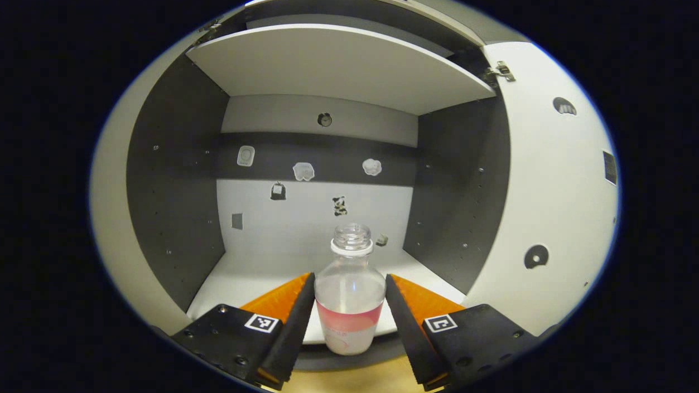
> Please report the distance between the lens and the surface at (292, 249).
40.6 centimeters
> What is the Euclidean distance between the surface at (250, 242) and the surface at (448, 121)?
56.9 centimeters
> What's the camera's distance to the surface at (429, 236)?
38.3 centimeters
> Distance from the surface at (380, 144) to the surface at (467, 143)?
20.8 centimeters
